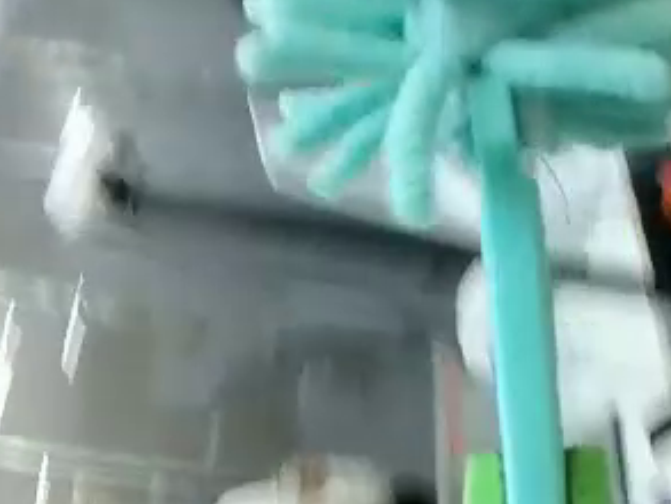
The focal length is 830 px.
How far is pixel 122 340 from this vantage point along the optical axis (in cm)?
271.1

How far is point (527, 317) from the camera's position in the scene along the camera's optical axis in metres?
0.122

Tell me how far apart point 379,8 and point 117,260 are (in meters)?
2.877

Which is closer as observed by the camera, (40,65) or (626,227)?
(626,227)

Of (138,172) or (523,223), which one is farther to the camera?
(138,172)

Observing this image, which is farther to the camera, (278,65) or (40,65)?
(40,65)

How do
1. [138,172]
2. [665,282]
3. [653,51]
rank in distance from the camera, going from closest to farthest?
[653,51]
[138,172]
[665,282]

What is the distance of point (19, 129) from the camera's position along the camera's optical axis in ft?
10.213

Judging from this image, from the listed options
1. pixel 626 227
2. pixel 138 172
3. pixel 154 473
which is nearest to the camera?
pixel 138 172

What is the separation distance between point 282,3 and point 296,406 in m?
2.695

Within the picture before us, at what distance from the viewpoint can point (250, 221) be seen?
0.540 metres

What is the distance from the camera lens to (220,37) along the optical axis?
3.815 m

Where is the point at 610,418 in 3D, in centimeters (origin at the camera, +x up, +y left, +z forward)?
(-20.0, -32.6, 93.3)

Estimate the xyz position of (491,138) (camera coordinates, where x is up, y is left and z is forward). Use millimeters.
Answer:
(18, -24, 126)

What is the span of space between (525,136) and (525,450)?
0.050m

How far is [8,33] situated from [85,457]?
196.9 cm

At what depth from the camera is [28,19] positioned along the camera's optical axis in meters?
3.469

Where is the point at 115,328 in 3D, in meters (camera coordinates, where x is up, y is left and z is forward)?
(-0.255, 0.751, 2.734)

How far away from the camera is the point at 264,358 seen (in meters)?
2.850

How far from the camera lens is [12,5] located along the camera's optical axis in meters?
3.481

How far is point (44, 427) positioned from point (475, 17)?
2.556 metres

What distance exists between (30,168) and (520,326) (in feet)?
10.352

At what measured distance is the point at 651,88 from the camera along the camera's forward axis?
120 mm
